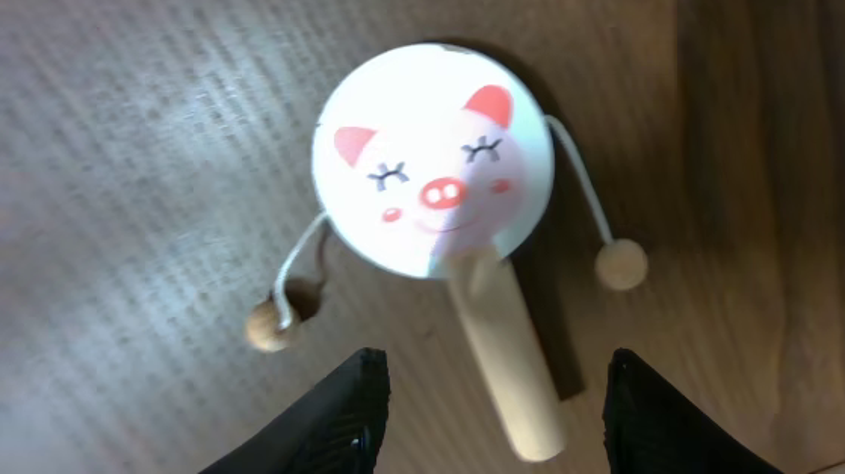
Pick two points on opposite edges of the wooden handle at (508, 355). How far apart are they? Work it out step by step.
Real size ~ 1.6 cm
Endpoints: (479, 366), (539, 344)
Size in pixels = sqrt((539 - 479)**2 + (366 - 344)**2) = 64 px
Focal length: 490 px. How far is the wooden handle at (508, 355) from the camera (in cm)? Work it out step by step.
Depth = focal length * real size / size in pixels = 490 * 1.6 / 64 = 12.2 cm
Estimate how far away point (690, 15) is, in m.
0.11
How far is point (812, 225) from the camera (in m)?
0.13
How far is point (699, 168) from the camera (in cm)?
11.9
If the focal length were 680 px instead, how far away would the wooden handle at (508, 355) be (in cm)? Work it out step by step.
Depth = focal length * real size / size in pixels = 680 * 1.6 / 64 = 17.0 cm
